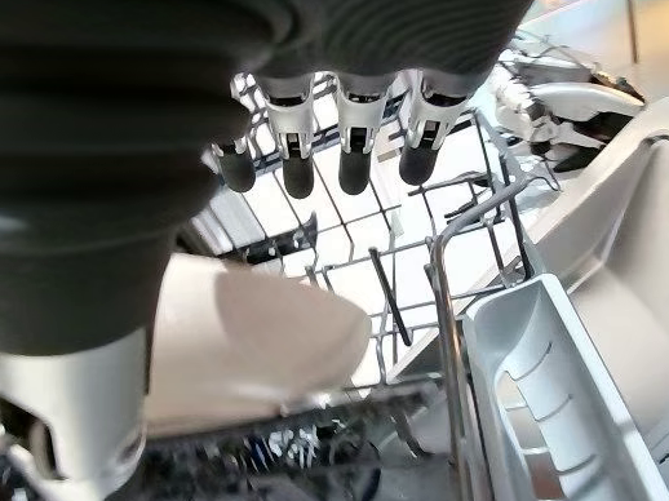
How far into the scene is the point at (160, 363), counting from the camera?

about 12.2 cm

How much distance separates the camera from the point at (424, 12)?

about 7.3 cm

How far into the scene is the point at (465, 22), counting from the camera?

about 7.8 cm

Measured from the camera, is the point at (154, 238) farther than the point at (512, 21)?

nope

